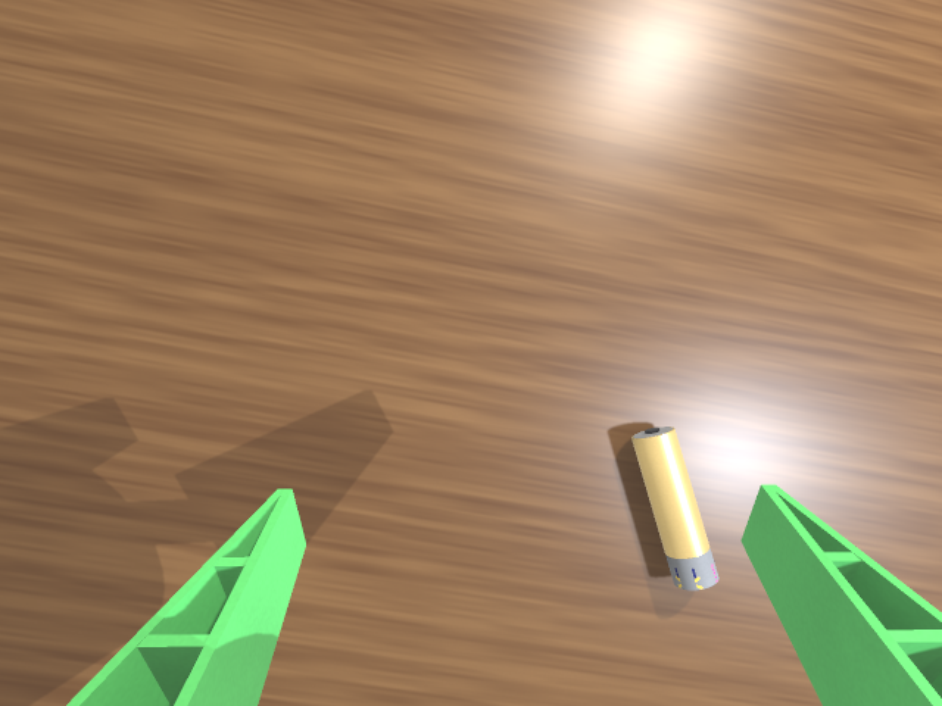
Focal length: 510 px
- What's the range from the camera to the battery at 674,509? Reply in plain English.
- The range from the camera to the battery at 674,509 is 21.1 cm.
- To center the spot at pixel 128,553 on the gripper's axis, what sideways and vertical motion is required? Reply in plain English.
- Lining the jaws up with the spot at pixel 128,553 requires a translation of 15.0 cm left and 8.8 cm down.
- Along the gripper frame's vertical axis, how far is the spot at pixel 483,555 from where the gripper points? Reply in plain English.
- Seen from the wrist camera, the spot at pixel 483,555 sits off the gripper axis vertically, at 9.9 cm down.
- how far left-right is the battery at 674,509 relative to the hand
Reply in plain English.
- Seen from the wrist camera, the battery at 674,509 is offset from the fingertips by 7.2 cm right.
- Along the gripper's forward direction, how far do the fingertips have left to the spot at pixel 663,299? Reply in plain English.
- In the gripper's forward direction, the gap from the tips to the spot at pixel 663,299 measures 13.8 cm.
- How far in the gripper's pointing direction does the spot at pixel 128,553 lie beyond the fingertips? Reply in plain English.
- Along the gripper's pointing direction, the spot at pixel 128,553 lies ahead of the fingertips by 6.1 cm.
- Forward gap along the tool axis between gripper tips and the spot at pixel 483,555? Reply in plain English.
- The approach depth from the fingertips to the spot at pixel 483,555 is about 6.9 cm.
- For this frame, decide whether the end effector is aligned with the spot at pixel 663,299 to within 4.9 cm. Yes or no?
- No.
